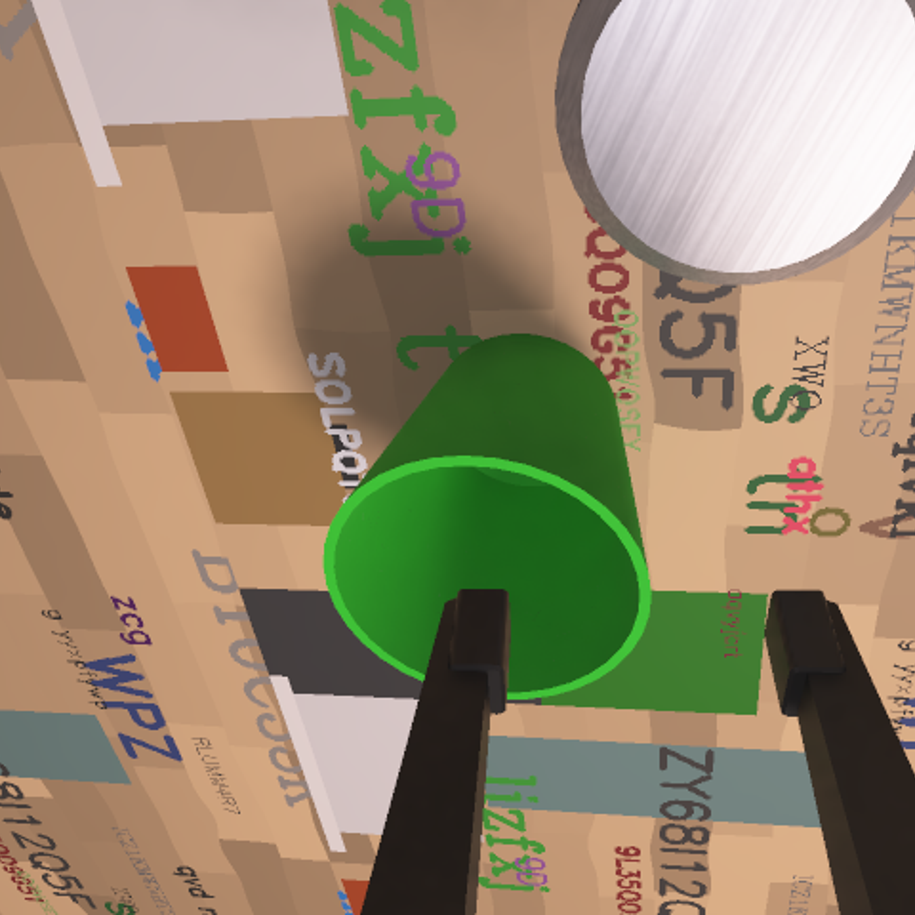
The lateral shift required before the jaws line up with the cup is 31 mm left.
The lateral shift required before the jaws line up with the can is 13 mm right.
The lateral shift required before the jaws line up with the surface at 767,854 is 91 mm right.
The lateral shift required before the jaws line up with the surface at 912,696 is 131 mm right.
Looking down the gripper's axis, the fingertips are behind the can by 33 mm.
